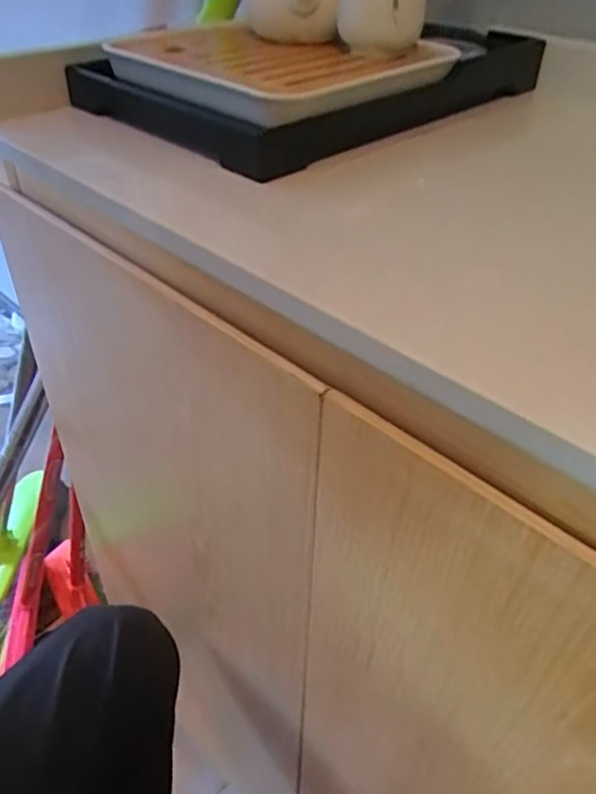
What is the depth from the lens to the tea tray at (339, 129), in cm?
51.4
